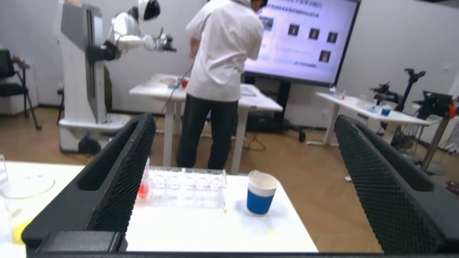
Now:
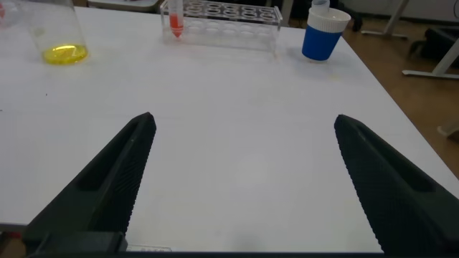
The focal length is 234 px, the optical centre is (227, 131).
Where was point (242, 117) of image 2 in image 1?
out of view
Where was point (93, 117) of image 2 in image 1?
out of view
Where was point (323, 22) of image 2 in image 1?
[259, 189]
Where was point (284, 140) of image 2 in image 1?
out of view
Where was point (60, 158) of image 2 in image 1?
out of view
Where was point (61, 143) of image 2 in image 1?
out of view
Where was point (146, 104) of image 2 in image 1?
out of view
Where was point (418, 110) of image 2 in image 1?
[365, 215]
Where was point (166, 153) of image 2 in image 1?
out of view
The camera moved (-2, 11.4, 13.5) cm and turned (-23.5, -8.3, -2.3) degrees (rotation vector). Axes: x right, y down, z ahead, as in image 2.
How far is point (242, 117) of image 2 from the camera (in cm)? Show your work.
Match in image 1: out of view, so can't triangulate
Depth by eye ~ 34.5 cm
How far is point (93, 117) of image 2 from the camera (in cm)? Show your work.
Match in image 1: out of view, so can't triangulate
Depth by eye ~ 32.0 cm
